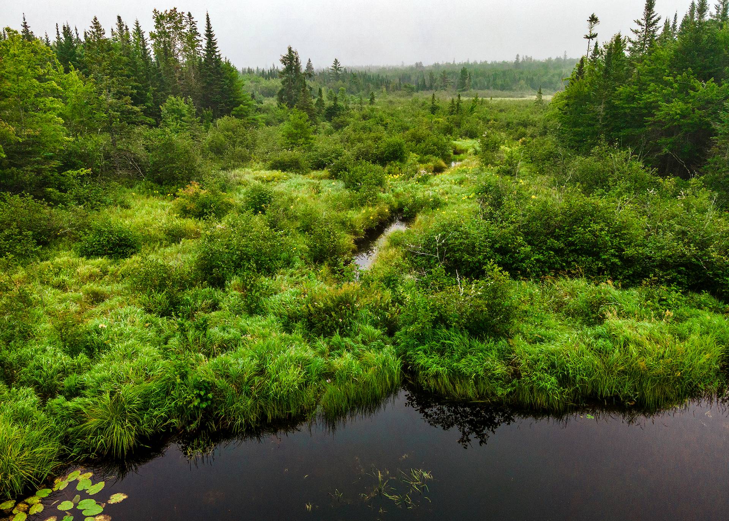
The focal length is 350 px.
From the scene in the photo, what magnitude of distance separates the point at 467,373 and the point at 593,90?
2319cm

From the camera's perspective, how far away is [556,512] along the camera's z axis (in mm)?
4324

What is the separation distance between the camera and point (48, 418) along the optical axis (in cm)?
512

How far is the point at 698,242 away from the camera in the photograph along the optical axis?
806cm

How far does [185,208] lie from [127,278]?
559 cm

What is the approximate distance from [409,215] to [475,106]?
3815 cm

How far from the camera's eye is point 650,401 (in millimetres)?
5883

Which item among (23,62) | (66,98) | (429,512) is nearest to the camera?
(429,512)

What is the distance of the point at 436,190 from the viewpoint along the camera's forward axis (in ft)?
57.2

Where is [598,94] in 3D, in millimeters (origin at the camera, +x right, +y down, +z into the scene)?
(13917, -9838, 20969)

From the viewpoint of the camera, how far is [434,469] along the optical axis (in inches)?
196

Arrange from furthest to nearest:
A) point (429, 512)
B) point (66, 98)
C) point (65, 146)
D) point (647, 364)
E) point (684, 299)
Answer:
point (66, 98) > point (65, 146) > point (684, 299) > point (647, 364) > point (429, 512)

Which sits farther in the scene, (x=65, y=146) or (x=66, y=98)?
(x=66, y=98)

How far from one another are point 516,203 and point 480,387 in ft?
23.8

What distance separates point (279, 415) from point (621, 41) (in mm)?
28677

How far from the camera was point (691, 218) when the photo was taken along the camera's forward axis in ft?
28.6

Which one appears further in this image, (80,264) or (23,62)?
(23,62)

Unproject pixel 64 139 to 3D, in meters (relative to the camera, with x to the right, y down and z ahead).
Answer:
(-11.85, -4.77, 13.97)

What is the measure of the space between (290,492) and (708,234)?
33.3ft

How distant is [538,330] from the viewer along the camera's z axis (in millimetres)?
6934

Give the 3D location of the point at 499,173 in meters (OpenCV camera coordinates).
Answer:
(6.79, -4.39, 17.78)

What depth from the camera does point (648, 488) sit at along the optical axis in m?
4.55
